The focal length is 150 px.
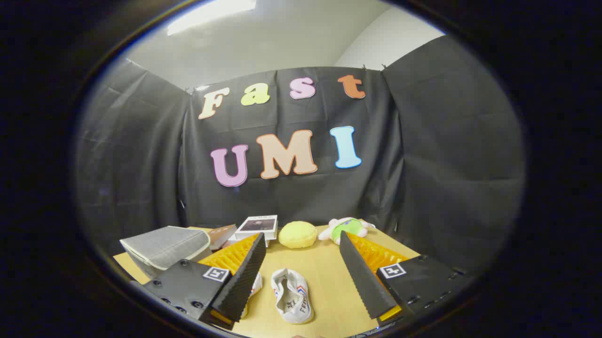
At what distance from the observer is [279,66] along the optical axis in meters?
1.061

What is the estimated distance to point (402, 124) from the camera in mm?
872

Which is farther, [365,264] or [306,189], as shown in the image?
[306,189]

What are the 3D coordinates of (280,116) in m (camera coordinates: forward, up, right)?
(1.011, 0.475, -0.173)

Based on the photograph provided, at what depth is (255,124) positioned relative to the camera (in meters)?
1.019

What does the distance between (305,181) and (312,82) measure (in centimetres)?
88.4

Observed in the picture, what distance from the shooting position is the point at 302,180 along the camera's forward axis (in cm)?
100.2

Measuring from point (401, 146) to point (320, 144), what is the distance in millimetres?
576

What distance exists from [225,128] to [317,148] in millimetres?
720

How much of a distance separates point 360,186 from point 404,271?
932 mm

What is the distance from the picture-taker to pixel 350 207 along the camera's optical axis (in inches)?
36.64

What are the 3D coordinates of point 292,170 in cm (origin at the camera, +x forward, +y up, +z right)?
(101.1, 3.4, -8.0)

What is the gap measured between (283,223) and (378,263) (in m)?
1.004

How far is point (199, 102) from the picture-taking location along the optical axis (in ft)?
3.320

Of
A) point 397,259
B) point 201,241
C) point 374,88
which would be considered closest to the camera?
point 397,259

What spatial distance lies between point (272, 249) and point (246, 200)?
548 millimetres

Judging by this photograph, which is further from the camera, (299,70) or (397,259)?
(299,70)

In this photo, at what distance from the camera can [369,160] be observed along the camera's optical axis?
94.2cm

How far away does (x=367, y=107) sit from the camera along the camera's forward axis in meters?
0.964

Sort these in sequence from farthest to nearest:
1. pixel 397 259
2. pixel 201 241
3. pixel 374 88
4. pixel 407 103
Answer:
pixel 374 88
pixel 407 103
pixel 201 241
pixel 397 259

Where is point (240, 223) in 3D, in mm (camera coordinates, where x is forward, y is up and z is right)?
(1019, -412, -476)

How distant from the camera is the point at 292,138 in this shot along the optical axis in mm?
1008
